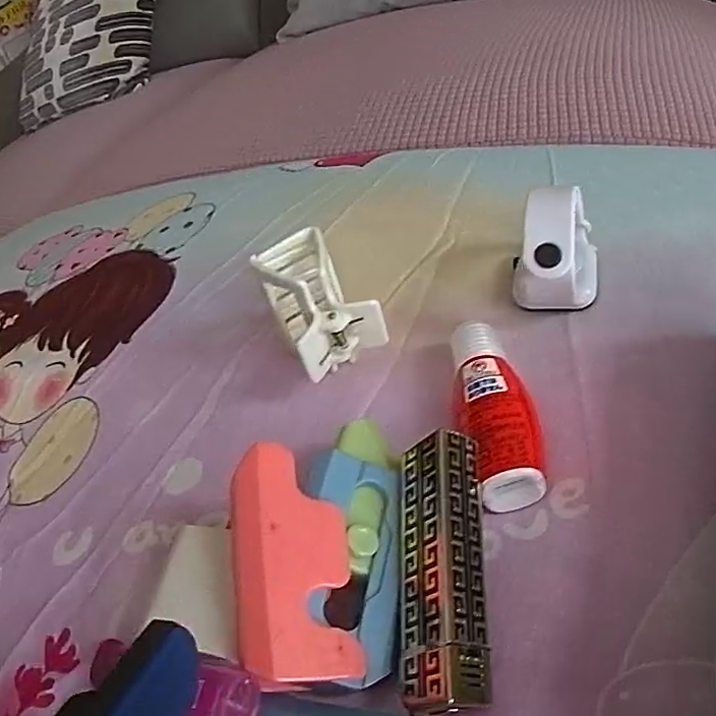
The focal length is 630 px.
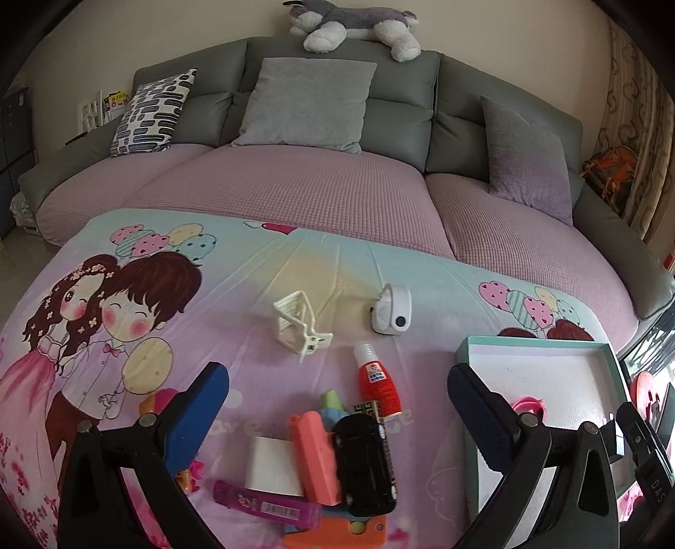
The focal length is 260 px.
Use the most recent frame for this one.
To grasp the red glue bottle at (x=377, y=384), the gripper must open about 2.9 cm.
